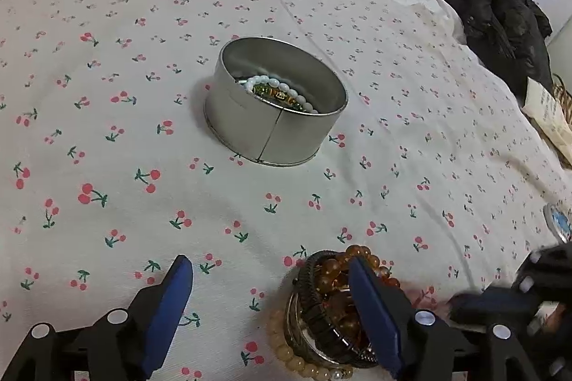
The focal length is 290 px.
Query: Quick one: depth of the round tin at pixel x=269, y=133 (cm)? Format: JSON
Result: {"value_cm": 17.7}
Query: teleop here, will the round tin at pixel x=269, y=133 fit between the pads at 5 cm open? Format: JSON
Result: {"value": false}
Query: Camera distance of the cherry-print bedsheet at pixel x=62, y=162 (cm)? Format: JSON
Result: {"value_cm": 14.5}
